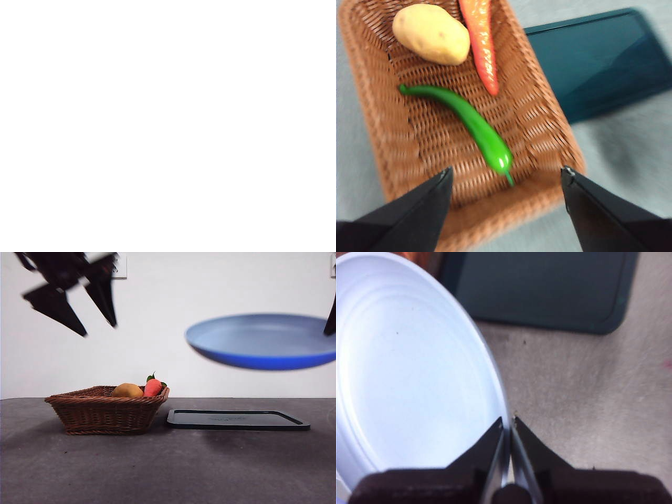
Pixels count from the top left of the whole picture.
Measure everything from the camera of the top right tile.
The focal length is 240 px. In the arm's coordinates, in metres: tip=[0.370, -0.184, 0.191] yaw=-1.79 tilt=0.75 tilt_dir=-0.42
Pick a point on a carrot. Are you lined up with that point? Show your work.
Carrot: at (483, 48)
Spot straight below the gripper: (484, 197)
Offset right in the image ~ -0.010 m
Offset up in the image ~ 0.179 m
Image right, in the arm's axes = (cos(yaw), sin(yaw)) = (cos(-1.79), sin(-1.79)) = (-0.217, -0.976)
Image up, in the arm's axes = (-sin(yaw), cos(yaw)) = (0.976, -0.217)
Move = offset right * image right + offset up * image up = -0.010 * (-0.217, -0.976) + 0.179 * (0.976, -0.217) = (0.177, -0.029) m
New position = tip + move = (0.370, -0.184) + (0.177, -0.029) = (0.547, -0.213) m
Distance to move = sqrt(0.177**2 + (-0.029)**2) = 0.179 m
Lined up (within 0.02 m)? 0.179 >= 0.02, so no
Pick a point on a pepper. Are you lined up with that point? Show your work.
Pepper: at (470, 124)
Spot straight below the gripper: (484, 197)
Offset right in the image ~ -0.021 m
Offset up in the image ~ 0.081 m
Image right, in the arm's axes = (cos(yaw), sin(yaw)) = (cos(-1.79), sin(-1.79)) = (-0.217, -0.976)
Image up, in the arm's axes = (-sin(yaw), cos(yaw)) = (0.976, -0.217)
Move = offset right * image right + offset up * image up = -0.021 * (-0.217, -0.976) + 0.081 * (0.976, -0.217) = (0.084, 0.003) m
New position = tip + move = (0.370, -0.184) + (0.084, 0.003) = (0.454, -0.181) m
Distance to move = sqrt(0.084**2 + 0.003**2) = 0.084 m
Lined up (within 0.02 m)? 0.084 >= 0.02, so no
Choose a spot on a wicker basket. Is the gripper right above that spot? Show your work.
Wicker basket: at (546, 131)
Spot straight below the gripper: (484, 197)
Offset right in the image ~ 0.069 m
Offset up in the image ~ 0.074 m
Image right, in the arm's axes = (cos(yaw), sin(yaw)) = (cos(-1.79), sin(-1.79)) = (-0.217, -0.976)
Image up, in the arm's axes = (-sin(yaw), cos(yaw)) = (0.976, -0.217)
Move = offset right * image right + offset up * image up = 0.069 * (-0.217, -0.976) + 0.074 * (0.976, -0.217) = (0.057, -0.083) m
New position = tip + move = (0.370, -0.184) + (0.057, -0.083) = (0.427, -0.267) m
Distance to move = sqrt(0.057**2 + (-0.083)**2) = 0.101 m
Lined up (within 0.02 m)? 0.101 >= 0.02, so no
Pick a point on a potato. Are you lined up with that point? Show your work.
Potato: at (431, 33)
Spot straight below the gripper: (484, 197)
Offset right in the image ~ -0.070 m
Offset up in the image ~ 0.175 m
Image right, in the arm's axes = (cos(yaw), sin(yaw)) = (cos(-1.79), sin(-1.79)) = (-0.217, -0.976)
Image up, in the arm's axes = (-sin(yaw), cos(yaw)) = (0.976, -0.217)
Move = offset right * image right + offset up * image up = -0.070 * (-0.217, -0.976) + 0.175 * (0.976, -0.217) = (0.186, 0.030) m
New position = tip + move = (0.370, -0.184) + (0.186, 0.030) = (0.556, -0.154) m
Distance to move = sqrt(0.186**2 + 0.030**2) = 0.188 m
Lined up (within 0.02 m)? 0.188 >= 0.02, so no
